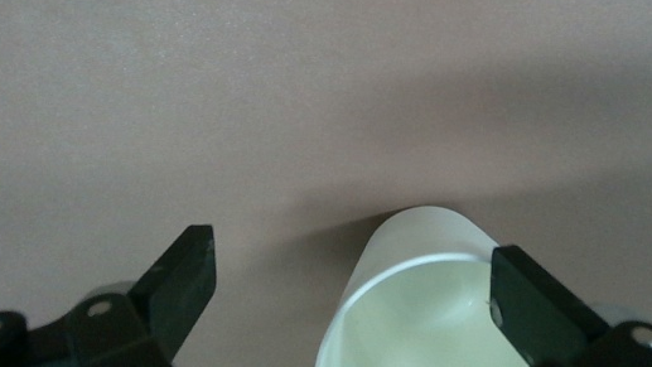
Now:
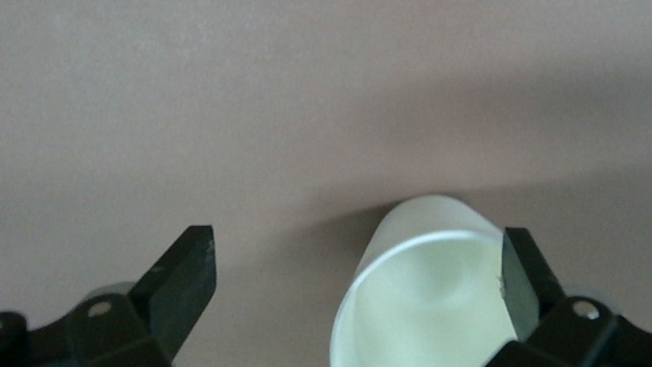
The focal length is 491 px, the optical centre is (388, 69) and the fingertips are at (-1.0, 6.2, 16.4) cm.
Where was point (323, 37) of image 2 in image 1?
[310, 35]
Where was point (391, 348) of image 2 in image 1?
out of view
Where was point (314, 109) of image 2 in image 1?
[301, 112]
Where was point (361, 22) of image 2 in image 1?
[350, 19]
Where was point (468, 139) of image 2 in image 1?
[466, 144]
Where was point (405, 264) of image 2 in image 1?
[398, 286]
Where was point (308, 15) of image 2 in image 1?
[293, 13]
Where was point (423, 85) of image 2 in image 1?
[417, 86]
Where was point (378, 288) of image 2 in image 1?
[369, 312]
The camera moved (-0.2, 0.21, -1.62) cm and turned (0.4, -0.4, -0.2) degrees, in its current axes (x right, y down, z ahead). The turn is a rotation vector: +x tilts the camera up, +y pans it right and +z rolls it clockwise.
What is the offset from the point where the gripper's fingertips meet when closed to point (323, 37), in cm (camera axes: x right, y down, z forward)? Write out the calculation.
In image 1: (310, 35)
Lens distortion: small
Corrected for the turn = (310, 35) rotated by (-0.4, 0.4, 0.2) degrees = (314, 38)
Shift in x = 314 - 323 = -9 px, too small to triangulate
Depth ≈ 23.2 cm
Right of the camera = (x - centre x) · depth / focal length = (323 - 388) · 23.2 / 491 = -3.1 cm
Down from the camera = (y - centre y) · depth / focal length = (37 - 69) · 23.2 / 491 = -1.5 cm
From the fingertips = (right, down, depth) - fingertips = (-3.1, -1.5, 23.2) - (-1.0, 6.2, 16.4) = (-2.1, -7.7, 6.8) cm
Between the fingers? no
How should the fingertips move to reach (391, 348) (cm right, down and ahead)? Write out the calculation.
In image 1: out of view, so can't triangulate
Depth ≈ 20.2 cm
Right of the camera = (x - centre x) · depth / focal length = (391 - 388) · 20.2 / 491 = 0.1 cm
Down from the camera = (y - centre y) · depth / focal length = (348 - 69) · 20.2 / 491 = 11.5 cm
From the fingertips = (right, down, depth) - fingertips = (0.1, 11.5, 20.2) - (-1.0, 6.2, 16.4) = (1.1, 5.3, 3.8) cm
Between the fingers? no
